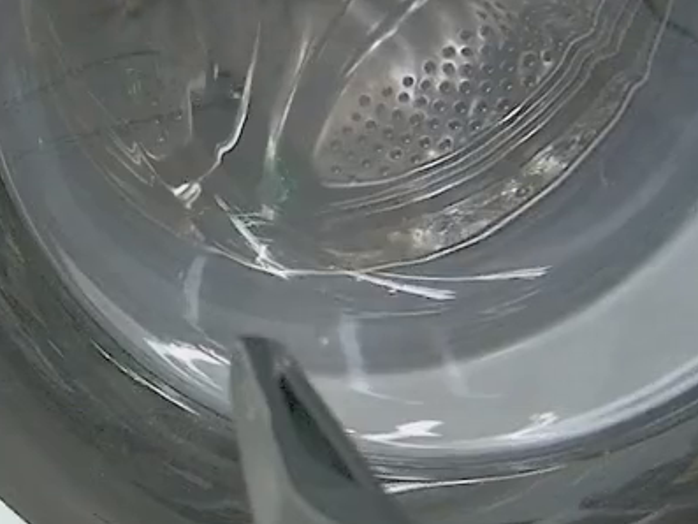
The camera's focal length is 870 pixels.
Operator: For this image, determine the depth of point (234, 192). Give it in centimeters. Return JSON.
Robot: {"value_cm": 41}
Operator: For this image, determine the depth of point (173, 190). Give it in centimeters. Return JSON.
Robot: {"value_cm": 41}
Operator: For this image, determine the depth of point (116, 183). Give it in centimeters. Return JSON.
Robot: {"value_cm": 40}
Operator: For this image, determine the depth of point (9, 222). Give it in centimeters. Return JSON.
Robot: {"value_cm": 37}
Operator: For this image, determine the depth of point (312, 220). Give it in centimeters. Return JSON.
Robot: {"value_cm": 42}
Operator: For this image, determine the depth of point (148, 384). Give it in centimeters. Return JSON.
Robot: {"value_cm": 40}
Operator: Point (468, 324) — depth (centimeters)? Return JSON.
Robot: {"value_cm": 43}
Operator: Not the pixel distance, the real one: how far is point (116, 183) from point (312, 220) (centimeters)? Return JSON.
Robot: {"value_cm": 9}
